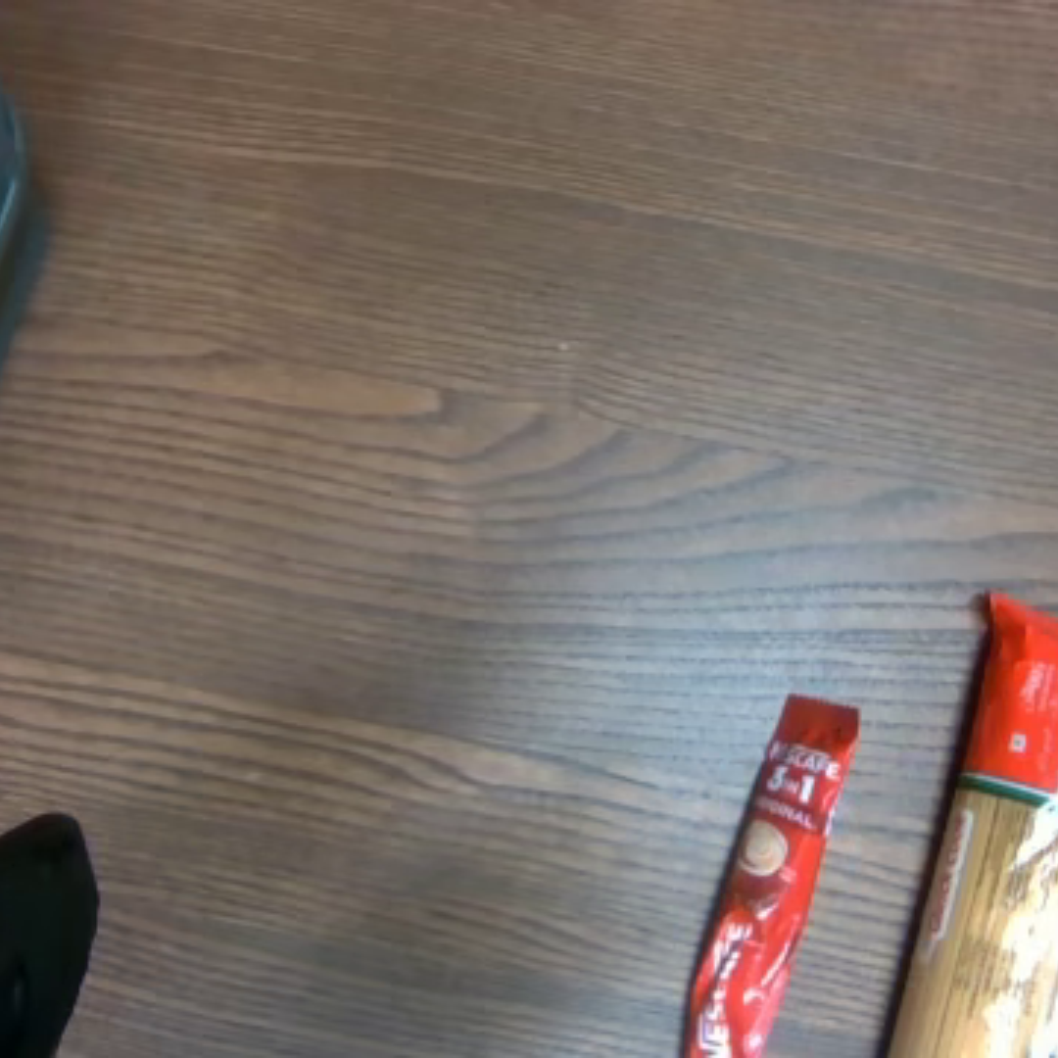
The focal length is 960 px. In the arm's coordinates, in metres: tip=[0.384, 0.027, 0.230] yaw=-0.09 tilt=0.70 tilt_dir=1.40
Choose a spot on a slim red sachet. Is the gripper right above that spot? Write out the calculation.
Slim red sachet: pixel (739, 988)
Where the gripper would land: (534, 800)
Offset right in the image ≈ 0.067 m
Offset up in the image ≈ -0.058 m
Image right, in the arm's axes = (cos(yaw), sin(yaw)) = (cos(-0.09), sin(-0.09)) = (0.996, -0.090)
Image up, in the arm's axes = (-sin(yaw), cos(yaw)) = (0.090, 0.996)
Move = offset right * image right + offset up * image up = 0.067 * (0.996, -0.090) + (-0.058) * (0.090, 0.996) = (0.062, -0.064) m
Target = tip + move = (0.384, 0.027) + (0.062, -0.064) = (0.446, -0.037) m
Length of the move = sqrt(0.062^2 + (-0.064)^2) = 0.089 m
Lined up (within 0.02 m)? 0.089 >= 0.02, so no
